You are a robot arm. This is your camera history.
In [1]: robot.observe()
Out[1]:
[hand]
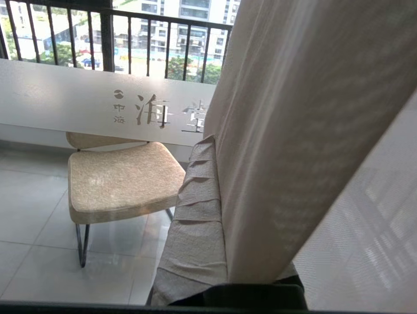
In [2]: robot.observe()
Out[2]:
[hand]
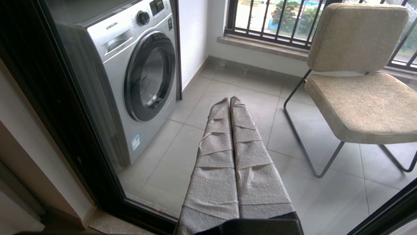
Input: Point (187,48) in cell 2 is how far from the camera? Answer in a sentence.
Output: The camera sees point (187,48) in cell 2 at a depth of 5.3 ft.
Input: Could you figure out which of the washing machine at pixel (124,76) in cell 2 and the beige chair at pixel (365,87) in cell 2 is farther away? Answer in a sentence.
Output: Of the washing machine at pixel (124,76) in cell 2 and the beige chair at pixel (365,87) in cell 2, the one with the larger depth is the beige chair.
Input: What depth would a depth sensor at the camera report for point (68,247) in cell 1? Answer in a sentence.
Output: The range from the camera to point (68,247) in cell 1 is 4.8 ft.
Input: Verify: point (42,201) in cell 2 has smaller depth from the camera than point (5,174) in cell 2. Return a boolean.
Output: False
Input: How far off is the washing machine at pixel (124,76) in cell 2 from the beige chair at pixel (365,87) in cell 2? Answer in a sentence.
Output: The segment joining the beige chair at pixel (365,87) in cell 2 and the washing machine at pixel (124,76) in cell 2 has a length of 4.4 ft.
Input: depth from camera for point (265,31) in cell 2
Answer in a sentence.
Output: The depth of point (265,31) in cell 2 is 6.2 ft.
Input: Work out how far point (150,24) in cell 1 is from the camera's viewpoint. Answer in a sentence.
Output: The image puts point (150,24) in cell 1 at a depth of 5.6 ft.
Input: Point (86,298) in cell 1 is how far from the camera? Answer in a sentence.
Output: The estimated depth of point (86,298) in cell 1 from the camera is 4.2 ft.
